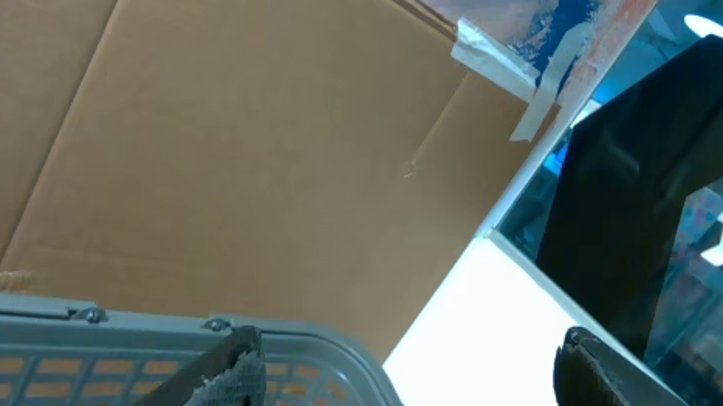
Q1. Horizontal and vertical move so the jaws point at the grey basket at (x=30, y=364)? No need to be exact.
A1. Jog 27 cm left and 20 cm down.

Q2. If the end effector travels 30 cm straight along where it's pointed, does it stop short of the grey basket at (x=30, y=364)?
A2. no

